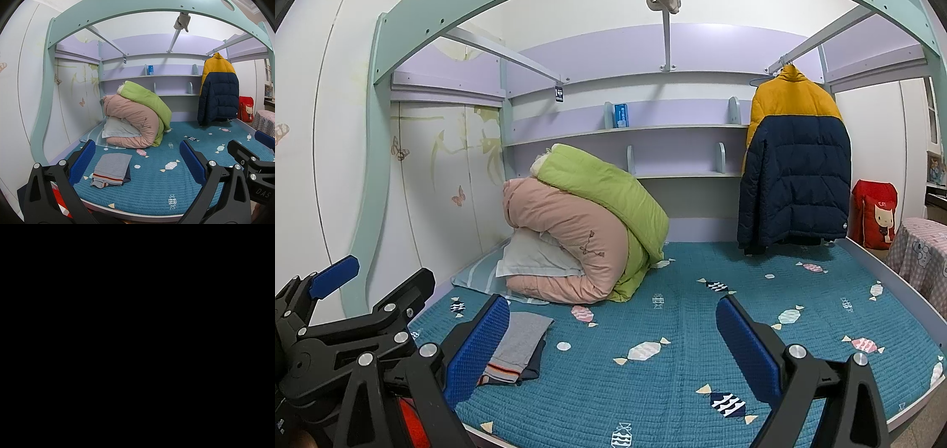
the point at (x=73, y=99) or the bed at (x=146, y=186) in front: bed at (x=146, y=186)
estimated depth of the white pillow at (x=118, y=129) (cm): 90
distance camera to the green duvet at (x=147, y=101) (cm): 93
distance camera to the point at (x=204, y=121) (cm): 102
